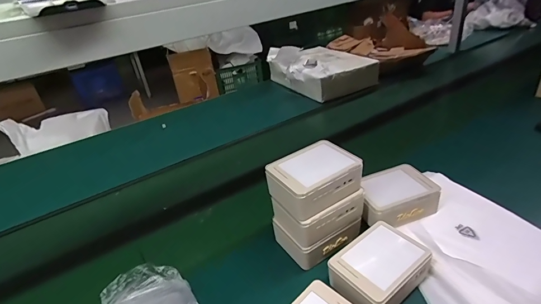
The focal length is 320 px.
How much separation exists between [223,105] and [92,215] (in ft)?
2.303

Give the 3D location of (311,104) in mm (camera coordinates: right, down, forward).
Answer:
(151, -176, 1193)

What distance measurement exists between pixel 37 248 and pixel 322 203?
70.2 cm

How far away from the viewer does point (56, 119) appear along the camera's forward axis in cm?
168.2

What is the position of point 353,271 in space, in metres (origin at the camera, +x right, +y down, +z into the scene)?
(0.127, 0.183, 0.489)

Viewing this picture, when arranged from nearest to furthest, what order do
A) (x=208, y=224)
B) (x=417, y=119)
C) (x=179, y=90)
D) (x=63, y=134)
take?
(x=208, y=224), (x=417, y=119), (x=63, y=134), (x=179, y=90)

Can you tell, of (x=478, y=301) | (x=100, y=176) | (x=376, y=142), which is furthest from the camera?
(x=376, y=142)

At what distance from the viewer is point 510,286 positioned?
0.467 metres

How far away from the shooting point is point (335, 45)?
1.553m

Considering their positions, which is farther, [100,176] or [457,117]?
[457,117]

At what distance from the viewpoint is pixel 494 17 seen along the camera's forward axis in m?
1.591

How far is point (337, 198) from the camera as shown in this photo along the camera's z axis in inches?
20.83

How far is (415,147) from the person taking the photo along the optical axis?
1.348 metres

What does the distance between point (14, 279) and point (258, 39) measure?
2.471 metres

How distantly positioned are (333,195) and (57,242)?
699 millimetres

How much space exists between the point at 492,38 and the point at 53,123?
2.142 meters

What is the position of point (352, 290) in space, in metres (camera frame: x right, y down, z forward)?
(0.122, 0.208, 0.478)

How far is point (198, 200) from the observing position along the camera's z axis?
3.044ft

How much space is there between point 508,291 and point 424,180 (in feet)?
0.709

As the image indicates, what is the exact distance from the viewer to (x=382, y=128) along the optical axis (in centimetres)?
126.4

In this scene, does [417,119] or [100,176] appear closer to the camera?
[100,176]

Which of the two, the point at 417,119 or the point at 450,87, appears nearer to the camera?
the point at 450,87

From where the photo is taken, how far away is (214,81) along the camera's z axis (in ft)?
8.893
